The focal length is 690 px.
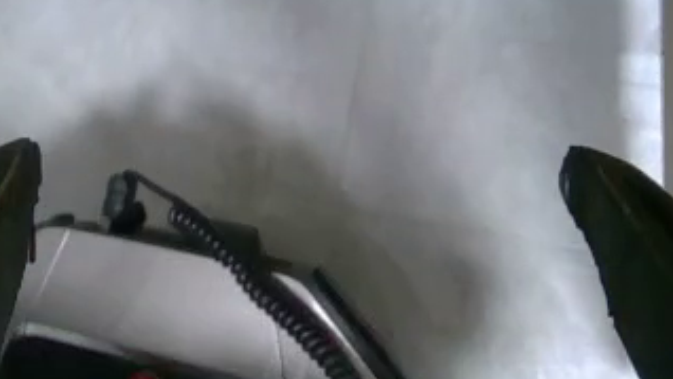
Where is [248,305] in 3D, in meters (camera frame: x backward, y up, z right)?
(-0.537, -0.090, -0.070)

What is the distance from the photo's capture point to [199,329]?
0.545m

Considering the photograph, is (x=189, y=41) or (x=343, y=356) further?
(x=189, y=41)

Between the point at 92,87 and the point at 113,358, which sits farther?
the point at 92,87

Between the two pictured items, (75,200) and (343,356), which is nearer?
(343,356)

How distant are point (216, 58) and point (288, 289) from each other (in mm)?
359

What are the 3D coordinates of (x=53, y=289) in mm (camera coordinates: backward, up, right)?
(-567, -85, -241)

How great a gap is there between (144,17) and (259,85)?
16.5 cm

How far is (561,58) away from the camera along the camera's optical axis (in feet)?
2.399

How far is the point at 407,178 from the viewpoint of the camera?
0.755 m

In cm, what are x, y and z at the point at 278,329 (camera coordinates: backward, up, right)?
(-53.2, -10.7, -4.6)

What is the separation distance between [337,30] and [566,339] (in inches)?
15.84

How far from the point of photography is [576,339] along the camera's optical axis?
0.736 m

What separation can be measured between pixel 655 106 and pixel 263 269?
43.4 centimetres

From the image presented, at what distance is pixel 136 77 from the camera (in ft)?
2.643

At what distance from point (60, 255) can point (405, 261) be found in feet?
1.184

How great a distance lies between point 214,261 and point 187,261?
23mm

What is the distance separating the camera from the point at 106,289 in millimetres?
559

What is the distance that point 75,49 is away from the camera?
0.817 meters

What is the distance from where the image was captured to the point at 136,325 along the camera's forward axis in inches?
21.86

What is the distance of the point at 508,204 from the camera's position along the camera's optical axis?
2.427ft
